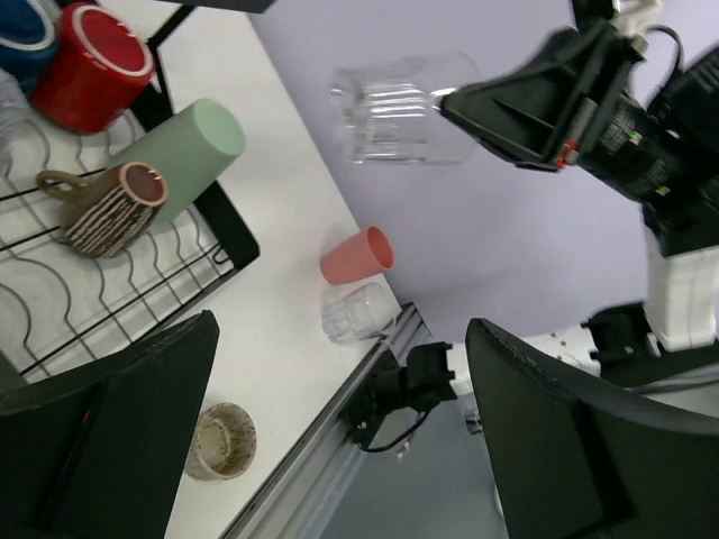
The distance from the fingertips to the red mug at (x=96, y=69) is 38.2 cm.
